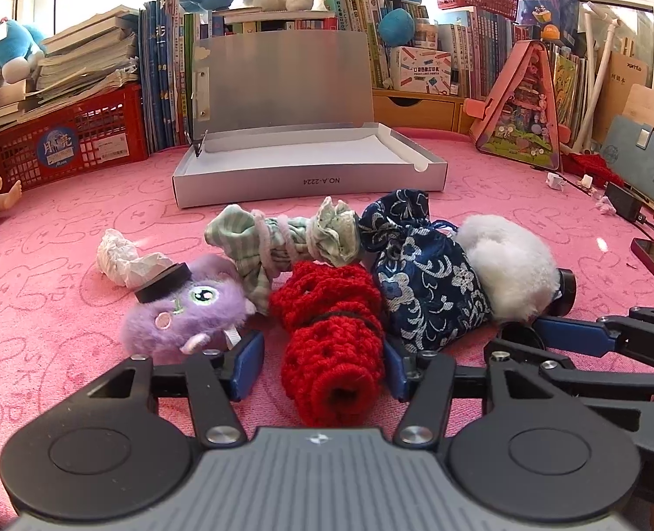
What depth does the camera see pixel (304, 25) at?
48.6 centimetres or so.
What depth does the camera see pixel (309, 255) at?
17.7 centimetres or so.
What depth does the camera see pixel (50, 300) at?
18.5 centimetres or so.
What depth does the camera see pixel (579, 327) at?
13.7 centimetres or so.
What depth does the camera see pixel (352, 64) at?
50.3 centimetres or so.
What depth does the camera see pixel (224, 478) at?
4.7 centimetres or so.
